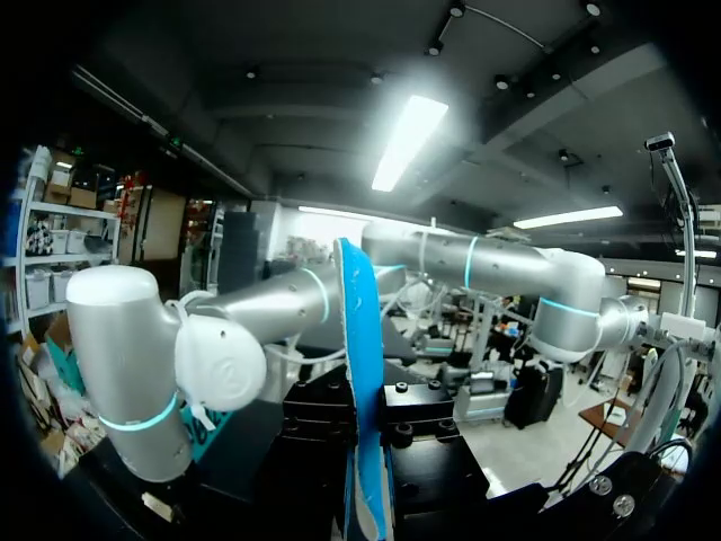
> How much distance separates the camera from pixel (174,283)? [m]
3.28 m
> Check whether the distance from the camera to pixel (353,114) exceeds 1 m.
yes
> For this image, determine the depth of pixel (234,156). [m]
3.05 m
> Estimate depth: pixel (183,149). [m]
2.30 m
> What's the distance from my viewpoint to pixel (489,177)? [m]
2.88 m
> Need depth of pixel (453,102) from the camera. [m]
1.71 m
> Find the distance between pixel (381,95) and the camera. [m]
1.87 m
